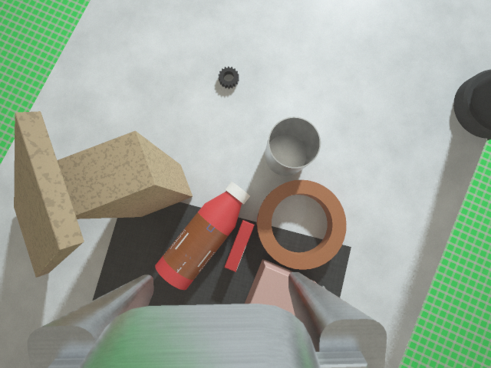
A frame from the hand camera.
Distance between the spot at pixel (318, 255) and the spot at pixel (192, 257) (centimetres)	15.3
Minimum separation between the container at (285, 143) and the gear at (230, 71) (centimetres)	9.0
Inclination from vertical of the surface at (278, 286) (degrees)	90
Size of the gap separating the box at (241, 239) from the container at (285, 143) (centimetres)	7.4
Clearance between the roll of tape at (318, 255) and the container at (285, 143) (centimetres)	0.9
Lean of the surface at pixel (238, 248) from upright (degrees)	90
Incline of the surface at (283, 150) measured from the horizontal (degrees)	0
